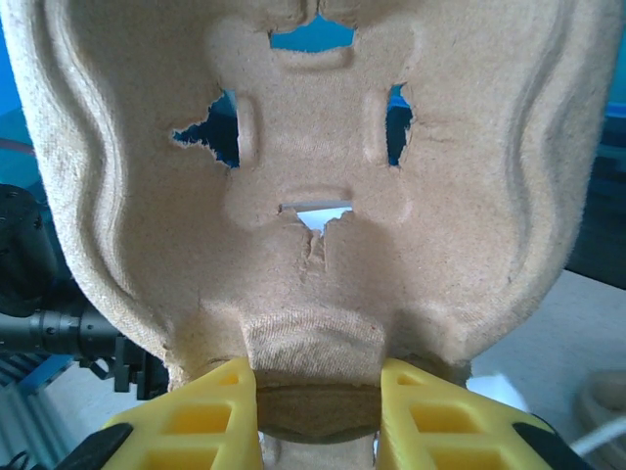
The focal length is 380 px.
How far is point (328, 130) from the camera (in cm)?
9.6
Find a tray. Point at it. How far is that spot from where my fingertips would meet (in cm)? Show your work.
Where the fingertips would meet: at (320, 381), depth ≈ 9.3 cm
Tray: at (313, 147), depth ≈ 9.7 cm
Forward = object depth − fingertip depth = 9.7 − 9.3 = 0.4 cm
Right of the fingertips ≈ -0.2 cm
Down from the fingertips ≈ -5.8 cm
Total distance = √(forward² + right² + down²) = √(0.4² + (-0.2)² + (-5.8)²) = 5.8 cm
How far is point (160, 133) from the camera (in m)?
0.079
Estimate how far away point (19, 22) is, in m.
0.061
